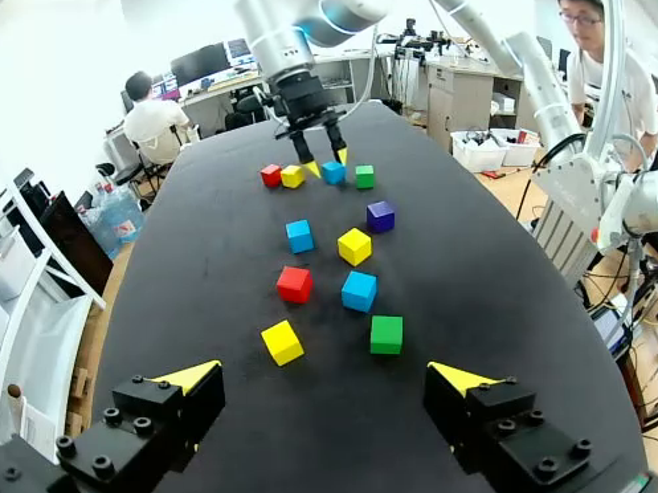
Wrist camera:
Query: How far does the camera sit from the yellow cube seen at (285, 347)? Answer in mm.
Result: 262 mm
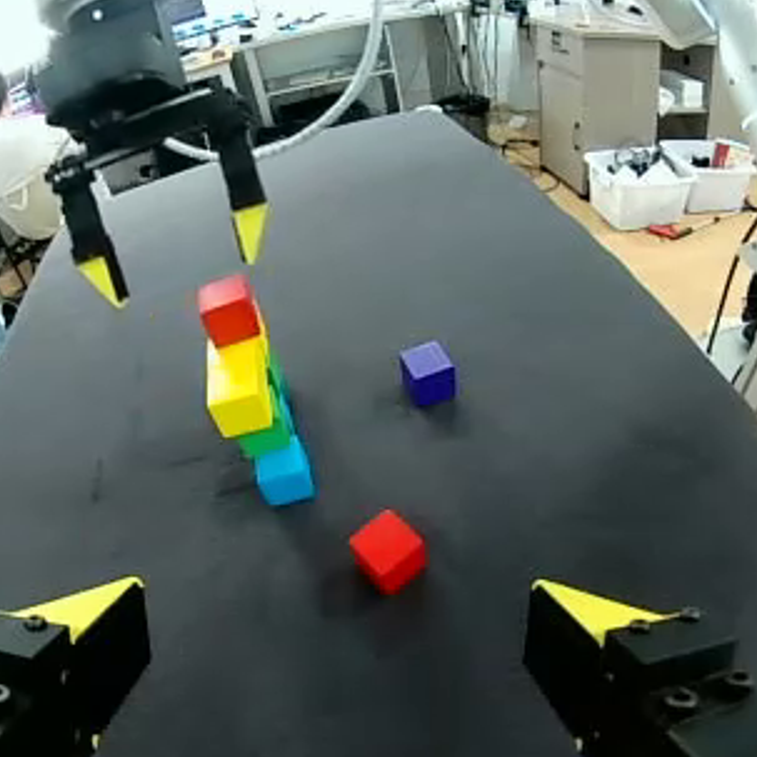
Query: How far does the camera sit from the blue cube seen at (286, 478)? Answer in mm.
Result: 322 mm
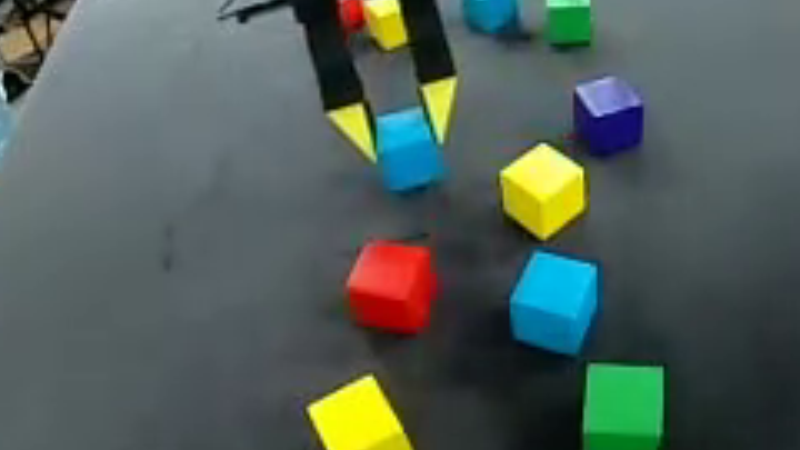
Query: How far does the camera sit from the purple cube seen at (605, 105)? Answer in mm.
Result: 376 mm
